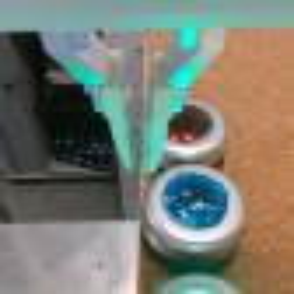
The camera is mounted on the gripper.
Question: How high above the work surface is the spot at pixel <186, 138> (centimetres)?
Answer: 3.9 centimeters

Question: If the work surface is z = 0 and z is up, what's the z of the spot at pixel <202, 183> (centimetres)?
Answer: 4.2 centimeters

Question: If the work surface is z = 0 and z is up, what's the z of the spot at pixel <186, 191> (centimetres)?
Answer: 4.3 centimeters

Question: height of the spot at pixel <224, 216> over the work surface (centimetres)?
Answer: 3.9 centimeters

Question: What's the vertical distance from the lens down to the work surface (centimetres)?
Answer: 23.9 centimeters

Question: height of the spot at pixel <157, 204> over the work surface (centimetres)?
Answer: 4.0 centimeters

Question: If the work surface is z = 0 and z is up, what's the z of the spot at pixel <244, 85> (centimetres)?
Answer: 0.0 centimeters

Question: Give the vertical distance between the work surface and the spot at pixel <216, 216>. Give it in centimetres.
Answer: 4.0 centimeters

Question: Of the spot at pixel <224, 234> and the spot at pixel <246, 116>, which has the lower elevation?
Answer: the spot at pixel <246, 116>

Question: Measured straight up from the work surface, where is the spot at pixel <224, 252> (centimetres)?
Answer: 2.6 centimeters

